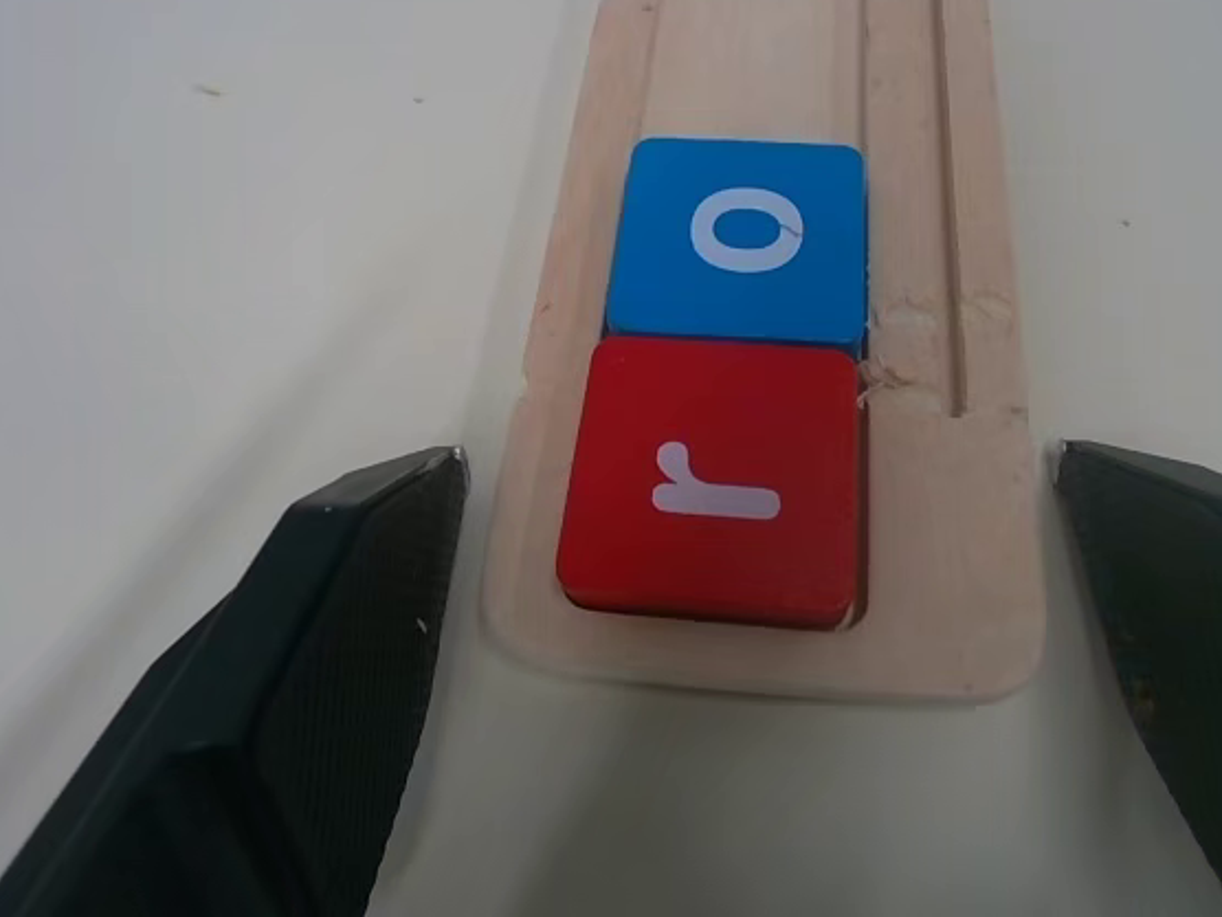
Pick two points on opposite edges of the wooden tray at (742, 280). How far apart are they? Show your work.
Actual size ≈ 6.0 cm
Opposite edges: (541, 280), (1014, 280)
Size in the image = 1014 - 541 = 473 px
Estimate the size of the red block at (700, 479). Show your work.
Actual size ≈ 2.8 cm
Opposite edges: (574, 470), (855, 491)
Size in the image = sqrt((855 - 574)^2 + (491 - 470)^2) = 282 px
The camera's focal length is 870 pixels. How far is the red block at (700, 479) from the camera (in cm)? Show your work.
Distance from the camera = focal length * actual size / size in the image = 870 * 2.8 / 282 = 8.6 cm
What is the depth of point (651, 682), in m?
0.096
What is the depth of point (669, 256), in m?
0.100
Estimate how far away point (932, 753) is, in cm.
8.9
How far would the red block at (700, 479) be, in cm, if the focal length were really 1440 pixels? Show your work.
Distance from the camera = focal length * actual size / size in the image = 1440 * 2.8 / 282 = 14.3 cm
